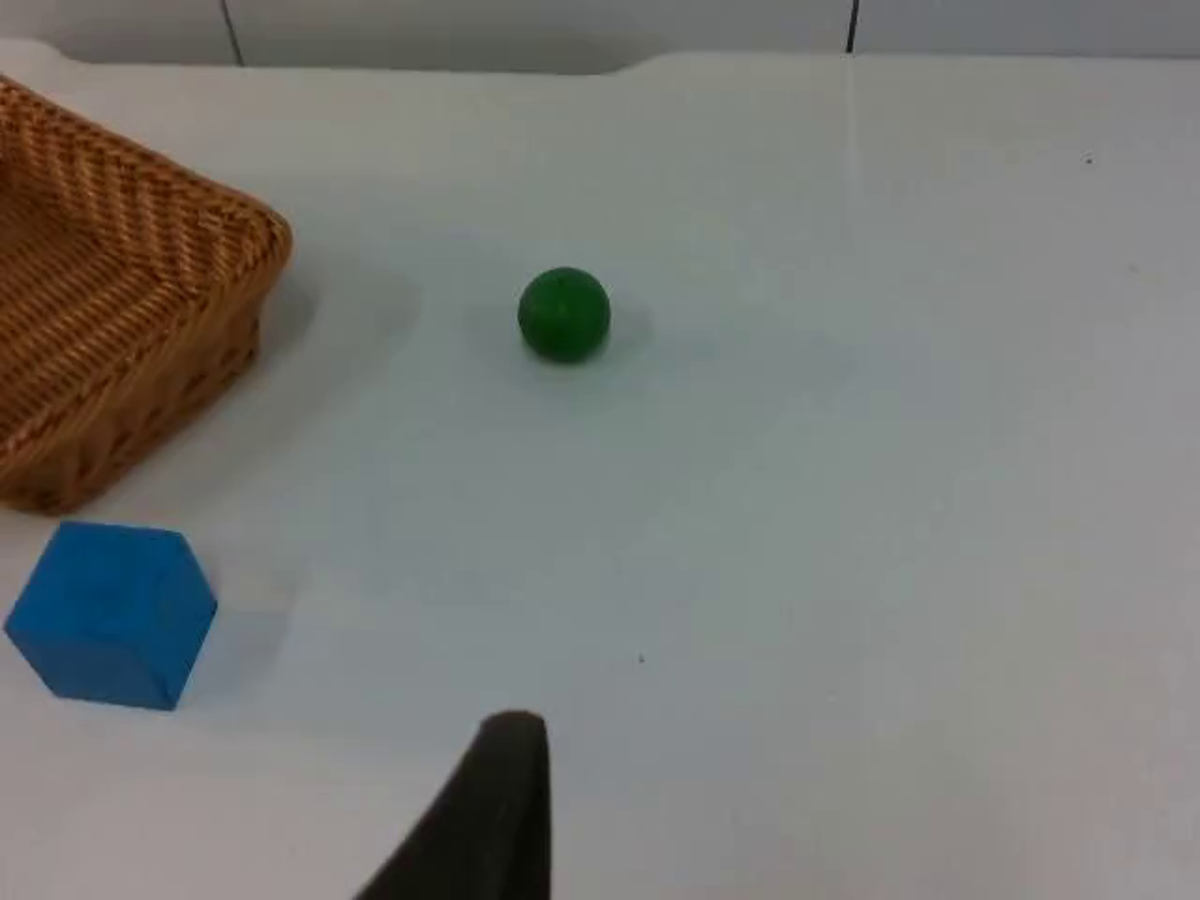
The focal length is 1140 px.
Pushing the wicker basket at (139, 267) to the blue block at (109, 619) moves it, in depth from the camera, closer
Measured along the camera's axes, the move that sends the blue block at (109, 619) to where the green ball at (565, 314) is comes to 15.7 cm right, 12.7 cm up and 12.7 cm forward.
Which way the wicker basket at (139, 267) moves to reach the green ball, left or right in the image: right.
